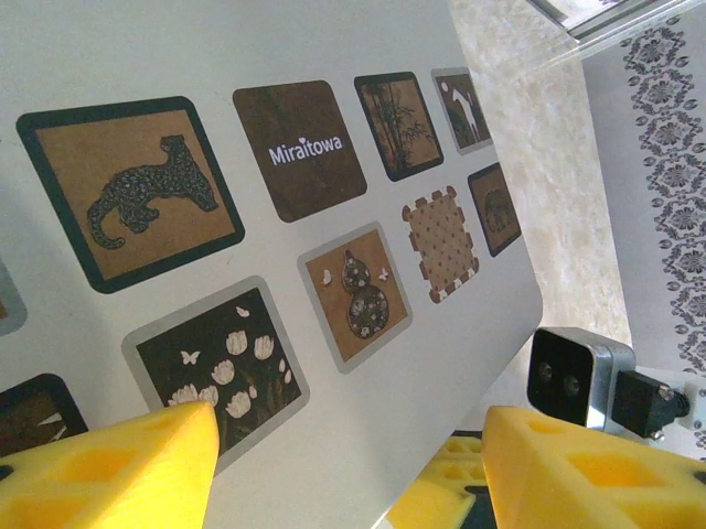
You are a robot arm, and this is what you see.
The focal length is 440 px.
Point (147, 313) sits nine centimetres from the camera.
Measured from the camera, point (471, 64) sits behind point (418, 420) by twenty-four centimetres.
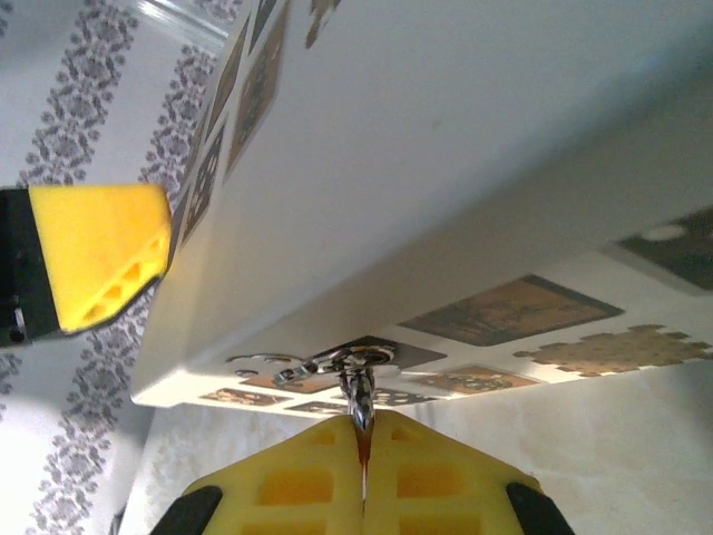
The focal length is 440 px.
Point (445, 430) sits fourteen centimetres from the camera.
